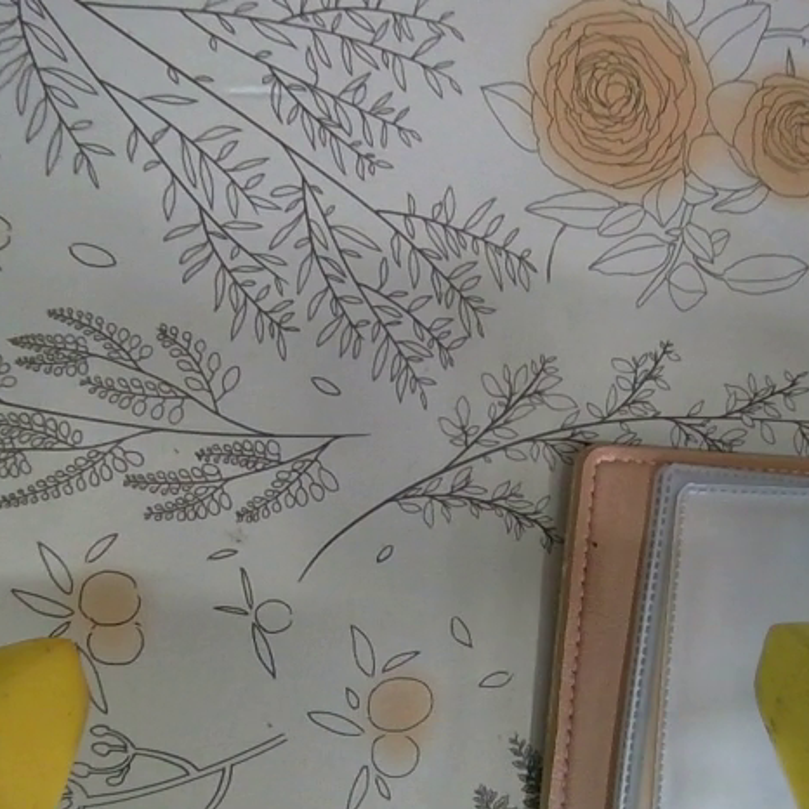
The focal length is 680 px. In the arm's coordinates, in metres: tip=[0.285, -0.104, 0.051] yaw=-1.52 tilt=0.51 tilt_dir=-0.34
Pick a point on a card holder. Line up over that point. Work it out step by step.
Card holder: at (766, 556)
Spot straight below the gripper: (378, 601)
Offset right in the image ≈ 0.082 m
Offset up in the image ≈ 0.005 m
Image right, in the arm's axes = (cos(yaw), sin(yaw)) = (cos(-1.52), sin(-1.52)) = (0.051, -0.999)
Image up, in the arm's axes = (-sin(yaw), cos(yaw)) = (0.999, 0.051)
Move = offset right × image right + offset up × image up = 0.082 × (0.051, -0.999) + 0.005 × (0.999, 0.051) = (0.009, -0.082) m
New position = tip + move = (0.285, -0.104) + (0.009, -0.082) = (0.294, -0.186) m
Length of the move = √(0.009² + (-0.082)²) = 0.082 m
Lined up before moving (within 0.02 m)? 0.082 ≥ 0.02, so no
